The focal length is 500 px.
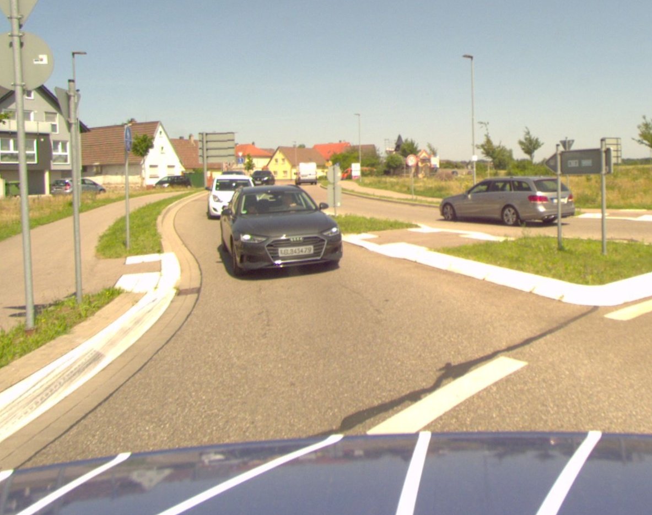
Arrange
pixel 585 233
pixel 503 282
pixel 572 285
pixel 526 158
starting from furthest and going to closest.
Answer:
pixel 526 158, pixel 585 233, pixel 503 282, pixel 572 285

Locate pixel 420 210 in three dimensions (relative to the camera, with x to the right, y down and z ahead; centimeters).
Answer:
(436, -209, 2222)

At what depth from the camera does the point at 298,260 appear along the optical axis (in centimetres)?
832

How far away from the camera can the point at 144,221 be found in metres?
19.0

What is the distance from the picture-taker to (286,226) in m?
8.83

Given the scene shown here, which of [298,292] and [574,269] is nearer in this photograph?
[574,269]

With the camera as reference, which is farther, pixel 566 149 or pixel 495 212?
pixel 566 149

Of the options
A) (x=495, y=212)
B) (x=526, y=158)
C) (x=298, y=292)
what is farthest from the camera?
(x=526, y=158)

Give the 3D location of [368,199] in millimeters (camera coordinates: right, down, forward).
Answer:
(2868, -3580, 31055)

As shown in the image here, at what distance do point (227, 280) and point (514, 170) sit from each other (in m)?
53.3

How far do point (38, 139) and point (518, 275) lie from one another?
52443 millimetres

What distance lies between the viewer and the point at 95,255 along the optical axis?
1335cm

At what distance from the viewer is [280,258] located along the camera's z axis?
8.23 meters

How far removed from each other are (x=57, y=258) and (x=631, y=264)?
1238 centimetres

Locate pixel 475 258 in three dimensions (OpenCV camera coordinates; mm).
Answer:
(2663, 44, 8566)

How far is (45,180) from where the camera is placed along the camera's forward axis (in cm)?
5358

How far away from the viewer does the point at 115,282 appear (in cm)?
971

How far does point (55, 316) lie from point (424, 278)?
16.2ft

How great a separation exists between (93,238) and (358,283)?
455 inches

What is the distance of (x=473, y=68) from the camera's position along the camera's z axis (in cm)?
2643

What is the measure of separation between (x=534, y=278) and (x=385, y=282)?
7.61 feet

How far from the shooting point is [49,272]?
11.3m

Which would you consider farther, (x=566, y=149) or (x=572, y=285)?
(x=566, y=149)
